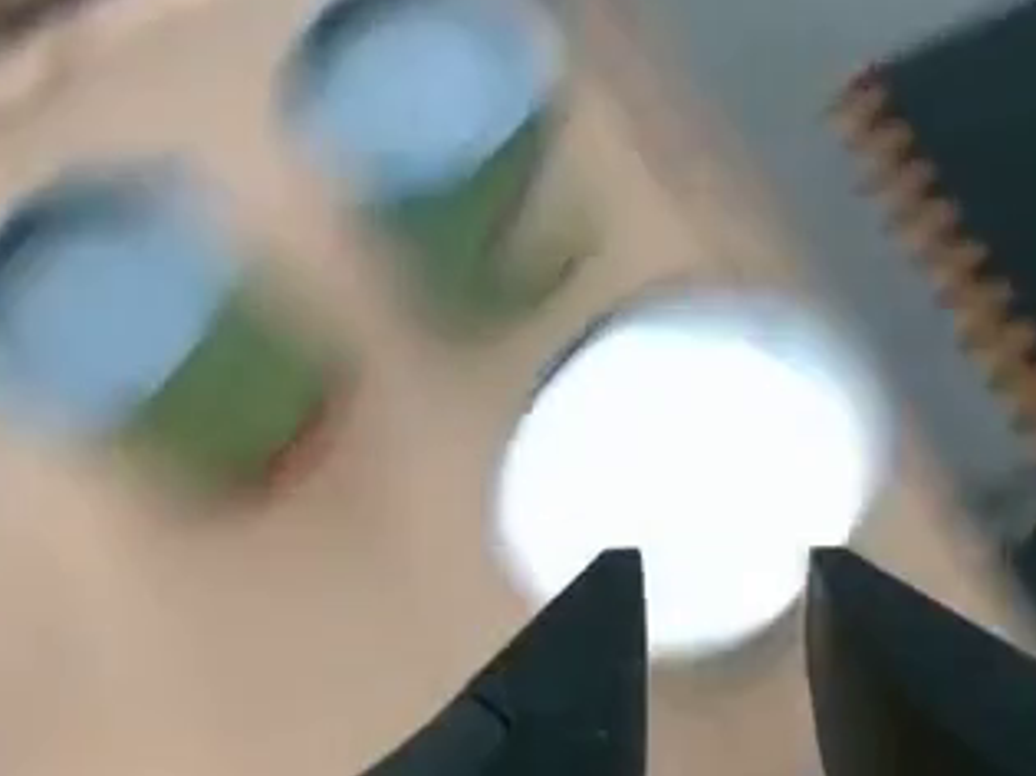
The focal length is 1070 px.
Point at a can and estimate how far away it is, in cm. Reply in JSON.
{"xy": [129, 346], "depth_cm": 24.0}
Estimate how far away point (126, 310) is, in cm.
24.4
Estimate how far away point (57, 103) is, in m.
0.546
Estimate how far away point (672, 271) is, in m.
0.319
